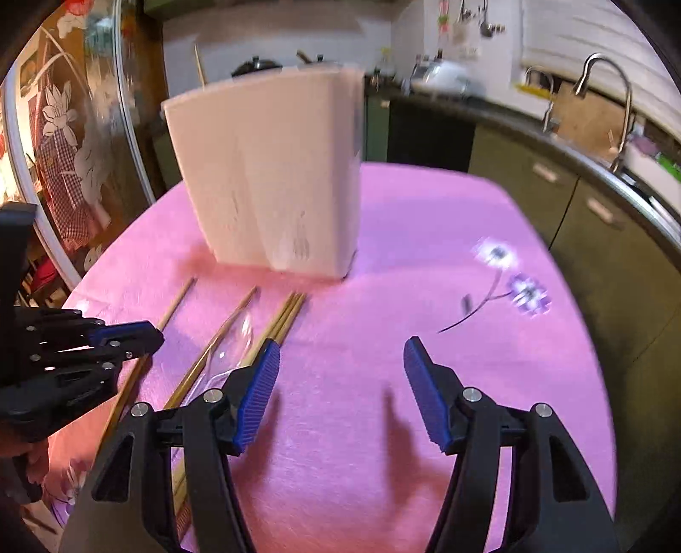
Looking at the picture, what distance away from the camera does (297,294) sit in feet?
0.67

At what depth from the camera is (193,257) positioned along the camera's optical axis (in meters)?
0.24

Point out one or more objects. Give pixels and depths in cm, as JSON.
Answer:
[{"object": "white holder", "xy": [273, 170], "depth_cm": 15.1}]

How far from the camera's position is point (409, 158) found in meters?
1.11

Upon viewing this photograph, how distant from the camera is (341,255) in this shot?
0.20 m

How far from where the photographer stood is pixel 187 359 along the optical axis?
0.528 ft

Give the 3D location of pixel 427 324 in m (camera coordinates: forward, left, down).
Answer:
(0.179, -0.064, 0.031)

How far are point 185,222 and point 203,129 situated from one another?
19.9cm

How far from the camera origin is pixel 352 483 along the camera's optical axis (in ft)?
0.35

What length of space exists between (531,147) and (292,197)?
27.87 inches

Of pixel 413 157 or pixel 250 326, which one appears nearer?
pixel 250 326

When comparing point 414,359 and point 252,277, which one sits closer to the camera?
point 414,359

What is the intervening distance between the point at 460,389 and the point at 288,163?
147 mm

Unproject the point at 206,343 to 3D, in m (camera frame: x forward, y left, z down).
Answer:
(0.171, 0.096, 0.046)

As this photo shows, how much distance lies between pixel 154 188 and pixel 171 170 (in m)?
0.16

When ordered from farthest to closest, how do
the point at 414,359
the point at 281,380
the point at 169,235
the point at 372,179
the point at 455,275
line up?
the point at 372,179
the point at 169,235
the point at 455,275
the point at 281,380
the point at 414,359

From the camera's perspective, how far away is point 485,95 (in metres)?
1.02

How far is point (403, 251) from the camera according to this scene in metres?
0.24
